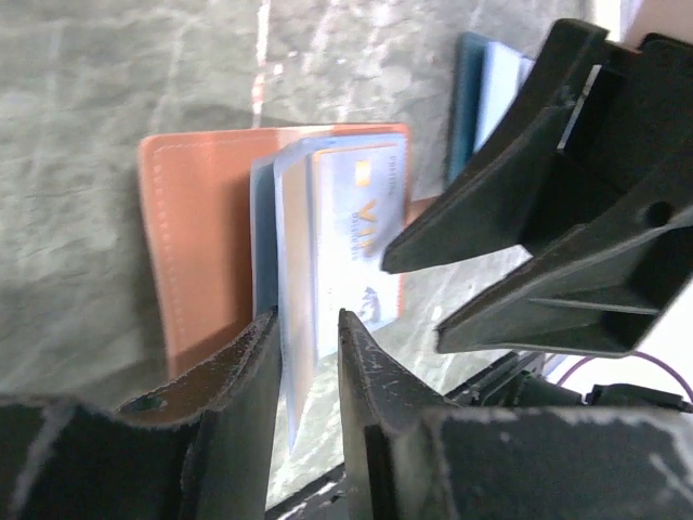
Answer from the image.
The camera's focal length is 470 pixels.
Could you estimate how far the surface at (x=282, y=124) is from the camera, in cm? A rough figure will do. 18
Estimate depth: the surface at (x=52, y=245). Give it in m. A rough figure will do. 0.12
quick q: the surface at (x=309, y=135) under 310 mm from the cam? Yes.
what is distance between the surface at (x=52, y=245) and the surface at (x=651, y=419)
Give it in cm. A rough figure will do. 13
